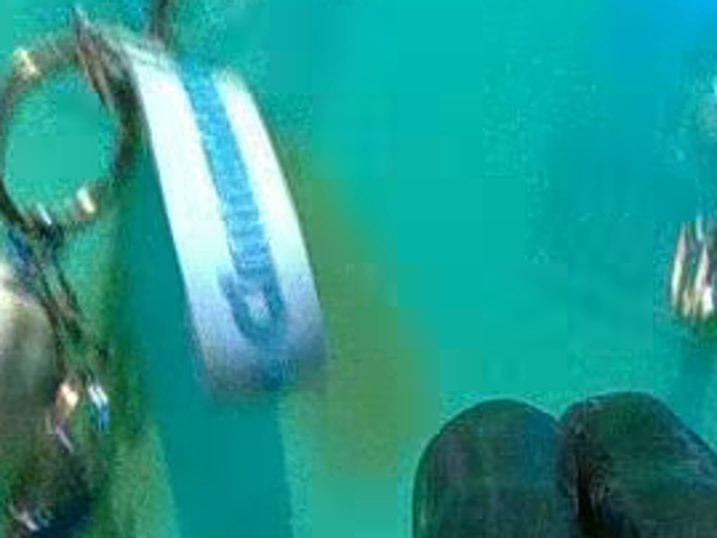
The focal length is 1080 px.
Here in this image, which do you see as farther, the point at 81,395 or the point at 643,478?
the point at 81,395

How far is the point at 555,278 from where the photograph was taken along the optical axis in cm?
13.3

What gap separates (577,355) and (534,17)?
42mm

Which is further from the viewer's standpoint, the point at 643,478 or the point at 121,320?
the point at 121,320

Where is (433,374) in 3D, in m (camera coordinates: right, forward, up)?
(0.010, 0.143, -0.014)

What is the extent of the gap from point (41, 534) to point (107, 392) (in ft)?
0.078

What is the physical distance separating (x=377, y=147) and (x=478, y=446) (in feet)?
0.230

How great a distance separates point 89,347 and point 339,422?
0.046m

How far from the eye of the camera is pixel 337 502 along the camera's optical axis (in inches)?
6.03

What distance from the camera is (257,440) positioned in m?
0.159

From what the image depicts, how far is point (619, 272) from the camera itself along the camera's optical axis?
0.423ft

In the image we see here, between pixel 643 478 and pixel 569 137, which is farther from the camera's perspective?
pixel 569 137

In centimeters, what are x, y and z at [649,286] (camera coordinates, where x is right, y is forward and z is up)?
(3.5, 12.7, -0.2)

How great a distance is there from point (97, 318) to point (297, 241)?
2.27 inches

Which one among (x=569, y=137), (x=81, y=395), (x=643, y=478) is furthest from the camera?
(x=81, y=395)

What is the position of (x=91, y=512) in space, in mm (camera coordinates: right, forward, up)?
(-43, 176, -39)

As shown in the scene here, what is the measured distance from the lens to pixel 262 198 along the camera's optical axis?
0.132 metres

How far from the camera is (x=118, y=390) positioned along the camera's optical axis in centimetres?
17.4

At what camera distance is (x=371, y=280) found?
0.148 meters

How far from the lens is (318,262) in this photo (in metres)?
0.153

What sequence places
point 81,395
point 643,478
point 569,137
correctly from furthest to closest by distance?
point 81,395 > point 569,137 > point 643,478

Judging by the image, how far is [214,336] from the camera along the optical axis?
0.410 feet

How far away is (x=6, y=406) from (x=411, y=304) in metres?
0.057
